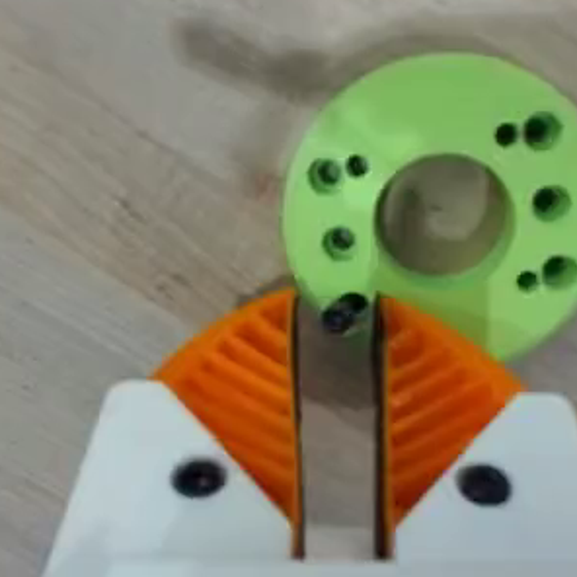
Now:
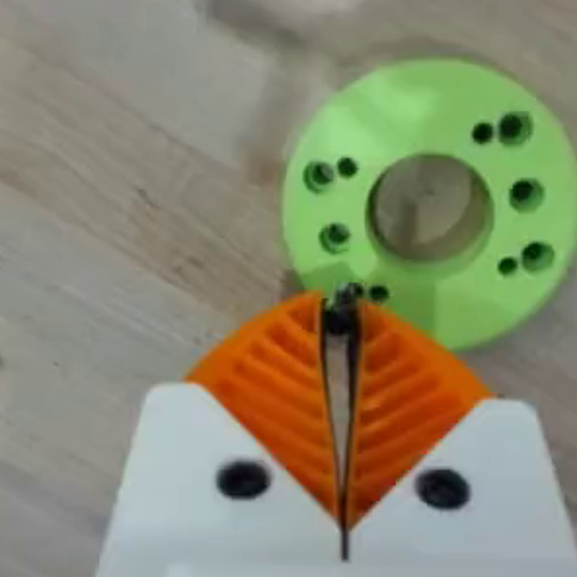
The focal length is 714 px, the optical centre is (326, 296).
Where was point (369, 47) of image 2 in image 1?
[374, 52]
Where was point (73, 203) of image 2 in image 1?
[50, 213]
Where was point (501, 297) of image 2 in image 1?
[518, 315]
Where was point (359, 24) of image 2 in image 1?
[364, 27]
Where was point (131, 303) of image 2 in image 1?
[110, 322]
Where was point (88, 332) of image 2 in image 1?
[62, 353]
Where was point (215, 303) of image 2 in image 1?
[201, 324]
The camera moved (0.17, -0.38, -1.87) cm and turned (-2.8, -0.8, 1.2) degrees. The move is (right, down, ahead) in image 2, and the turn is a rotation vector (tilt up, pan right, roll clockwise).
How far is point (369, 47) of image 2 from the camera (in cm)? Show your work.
In image 1: (374, 52)
Lens distortion: small
Corrected for the turn = (374, 52) rotated by (2.8, 0.8, -1.2) degrees = (379, 11)
Parallax in y = 11 − 47 = -36 px
Pixels from centre = 11 − 296 = -285 px
Depth = (focal length × move down − pixels from centre × move ahead) ÷ parallax = (714 × (-0.38) − (-285) × (-1.87)) ÷ (-36) = (-271.32 − 532.95) ÷ (-36) = -804.27 ÷ (-36) = 22.3 cm
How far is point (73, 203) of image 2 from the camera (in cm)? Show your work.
In image 1: (50, 213)
Lens distortion: small
Corrected for the turn = (50, 213) rotated by (2.8, 0.8, -1.2) degrees = (58, 184)
Parallax in y = 184 − 203 = -19 px
Pixels from centre = 184 − 296 = -112 px
Depth = (focal length × move down − pixels from centre × move ahead) ÷ parallax = (714 × (-0.38) − (-112) × (-1.87)) ÷ (-19) = (-271.32 − 209.44) ÷ (-19) = -480.76 ÷ (-19) = 25.3 cm
